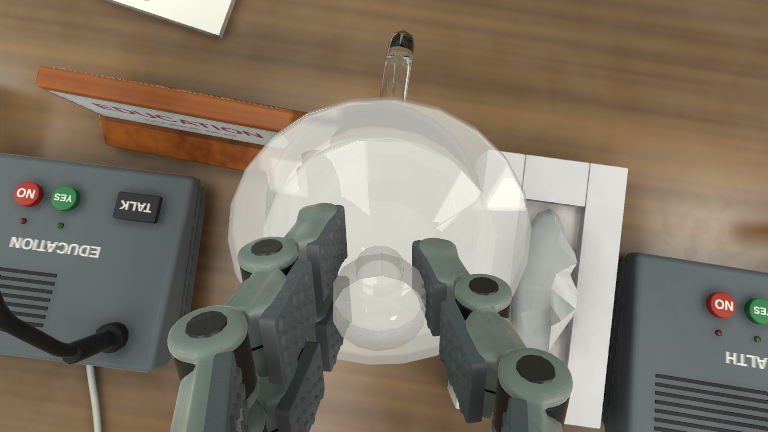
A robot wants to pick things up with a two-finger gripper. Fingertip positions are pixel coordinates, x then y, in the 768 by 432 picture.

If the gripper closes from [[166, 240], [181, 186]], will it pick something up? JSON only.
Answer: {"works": false, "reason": "misses"}

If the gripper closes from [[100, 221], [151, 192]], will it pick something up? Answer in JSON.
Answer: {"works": false, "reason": "slips"}

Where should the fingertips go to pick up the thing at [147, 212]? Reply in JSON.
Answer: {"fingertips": [[132, 235], [146, 182]]}

